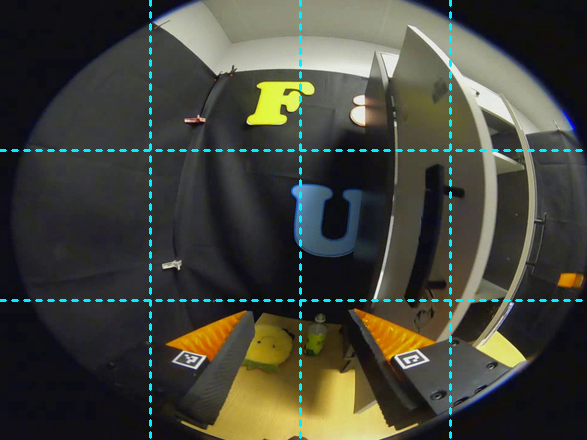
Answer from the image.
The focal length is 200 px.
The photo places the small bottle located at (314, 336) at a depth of 50.2 cm.
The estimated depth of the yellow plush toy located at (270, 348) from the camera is 44.3 cm.
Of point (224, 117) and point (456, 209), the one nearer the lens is point (456, 209).
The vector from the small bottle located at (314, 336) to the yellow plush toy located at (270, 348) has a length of 14.4 cm.
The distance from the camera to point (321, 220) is 73.5 cm.
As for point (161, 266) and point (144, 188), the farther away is point (161, 266).
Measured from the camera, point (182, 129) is 66.9 cm away.
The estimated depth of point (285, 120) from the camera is 74.2 cm.
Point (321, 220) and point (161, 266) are 68.4 cm apart.
